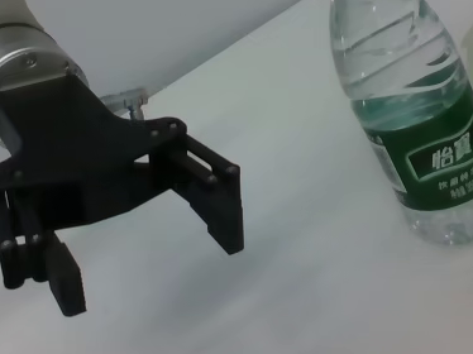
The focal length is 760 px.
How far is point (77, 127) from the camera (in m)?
0.33
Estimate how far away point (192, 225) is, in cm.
57.3
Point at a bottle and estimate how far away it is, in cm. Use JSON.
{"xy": [416, 110], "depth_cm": 37.6}
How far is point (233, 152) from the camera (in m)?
0.65
